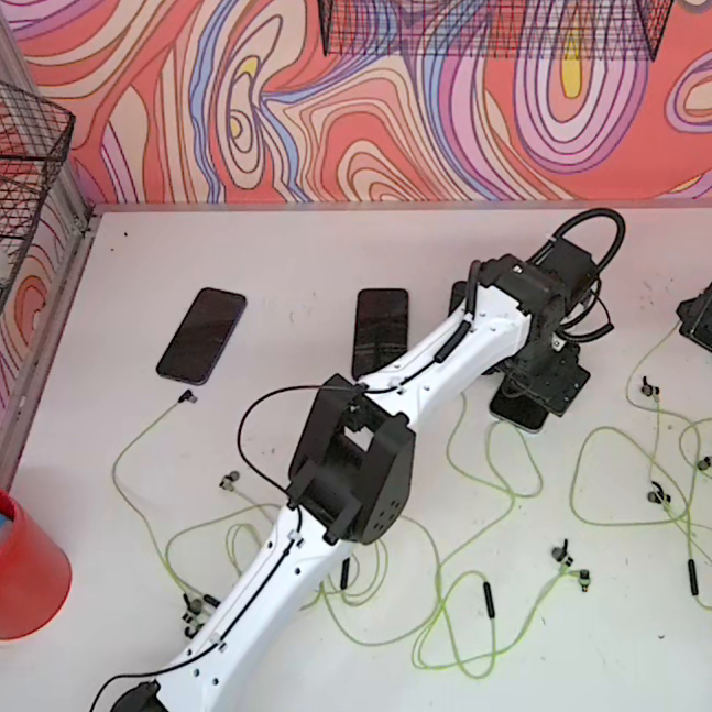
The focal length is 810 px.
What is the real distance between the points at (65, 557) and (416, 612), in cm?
39.1
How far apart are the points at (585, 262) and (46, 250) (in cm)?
80.0
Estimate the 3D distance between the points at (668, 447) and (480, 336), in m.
0.380
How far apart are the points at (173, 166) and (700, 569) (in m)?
0.899
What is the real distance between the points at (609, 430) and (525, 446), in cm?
10.5
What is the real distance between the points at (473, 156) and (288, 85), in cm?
29.1
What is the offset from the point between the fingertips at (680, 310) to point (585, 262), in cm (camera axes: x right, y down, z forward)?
-12.1, -5.4, -6.2
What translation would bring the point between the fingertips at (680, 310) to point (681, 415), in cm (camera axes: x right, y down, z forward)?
2.4, 13.2, 7.4
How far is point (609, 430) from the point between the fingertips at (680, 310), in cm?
17.4
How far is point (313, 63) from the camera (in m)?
1.084
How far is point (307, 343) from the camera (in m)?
1.071
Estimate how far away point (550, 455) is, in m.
0.971
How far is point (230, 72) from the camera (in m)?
1.092
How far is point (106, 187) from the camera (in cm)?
123.4
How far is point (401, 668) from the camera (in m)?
0.827
